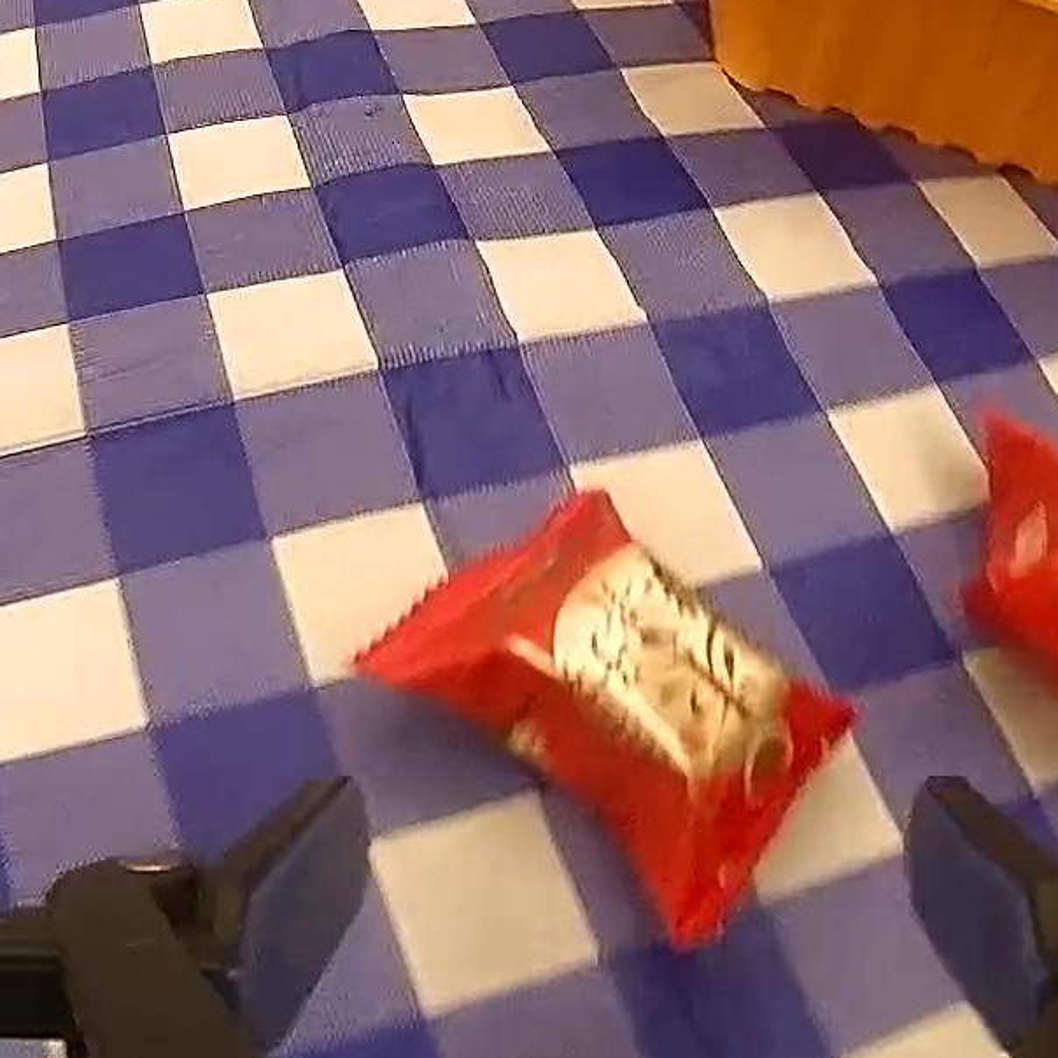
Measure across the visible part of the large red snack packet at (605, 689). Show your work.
Real size ≈ 6.3 cm
Opposite edges: (460, 564), (777, 838)
Size in the image = √((777 − 460)² + (838 − 564)²) = 419 px
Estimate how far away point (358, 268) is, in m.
0.25
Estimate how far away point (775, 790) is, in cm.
18.8
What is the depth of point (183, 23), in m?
0.29
